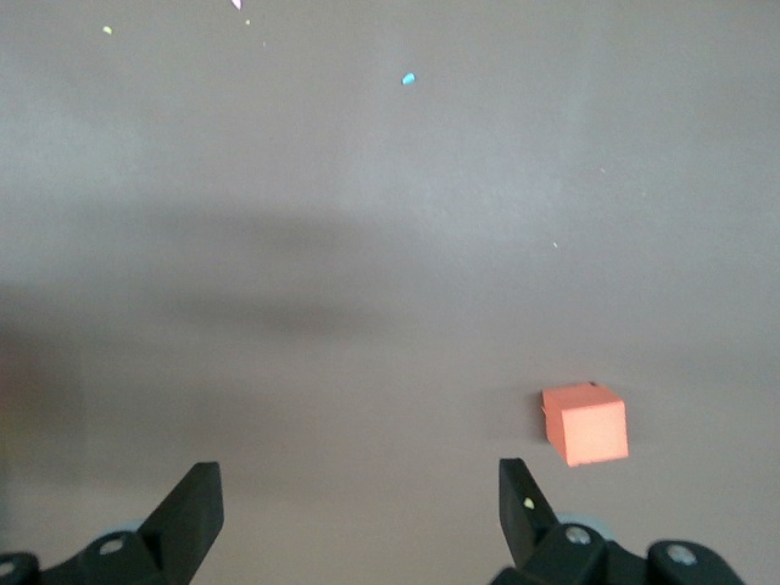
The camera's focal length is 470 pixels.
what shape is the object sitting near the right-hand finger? It's roughly a cube.
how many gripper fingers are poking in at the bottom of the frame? There are two gripper fingers in view.
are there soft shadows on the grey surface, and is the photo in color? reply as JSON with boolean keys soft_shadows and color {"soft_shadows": true, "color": true}
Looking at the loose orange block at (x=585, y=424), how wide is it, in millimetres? 83 mm
